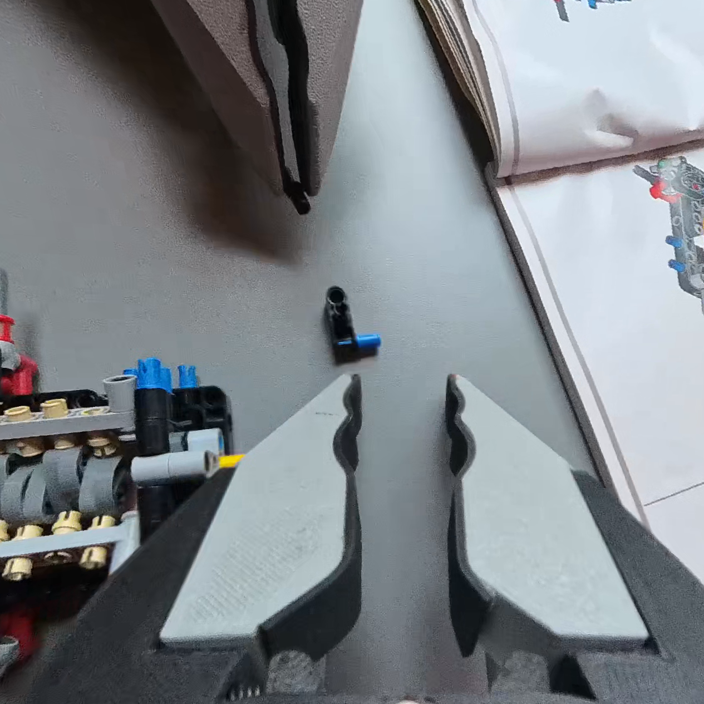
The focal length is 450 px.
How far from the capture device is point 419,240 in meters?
0.174

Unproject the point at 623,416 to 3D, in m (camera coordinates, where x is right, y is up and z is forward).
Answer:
(0.099, -0.023, 0.147)

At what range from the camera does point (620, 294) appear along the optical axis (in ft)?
0.534

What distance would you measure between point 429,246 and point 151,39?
0.424ft

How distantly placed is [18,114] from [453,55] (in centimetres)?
15.7

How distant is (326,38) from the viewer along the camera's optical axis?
14.0cm

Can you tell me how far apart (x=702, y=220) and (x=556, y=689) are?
19.0 cm

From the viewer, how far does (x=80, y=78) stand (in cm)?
19.3

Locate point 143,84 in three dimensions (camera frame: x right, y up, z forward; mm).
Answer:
(-72, 93, 192)

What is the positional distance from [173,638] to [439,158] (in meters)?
0.179

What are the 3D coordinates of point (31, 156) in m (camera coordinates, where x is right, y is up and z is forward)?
(-0.106, 0.063, 0.182)

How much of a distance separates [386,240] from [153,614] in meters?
0.141

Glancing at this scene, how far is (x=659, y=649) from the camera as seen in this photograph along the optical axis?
0.051 metres

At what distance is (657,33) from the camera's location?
0.634 ft

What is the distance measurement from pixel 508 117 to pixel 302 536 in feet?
0.525

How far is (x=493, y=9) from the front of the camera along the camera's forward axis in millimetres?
185

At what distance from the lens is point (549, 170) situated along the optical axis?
18.0 centimetres

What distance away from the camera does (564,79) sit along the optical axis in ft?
0.571
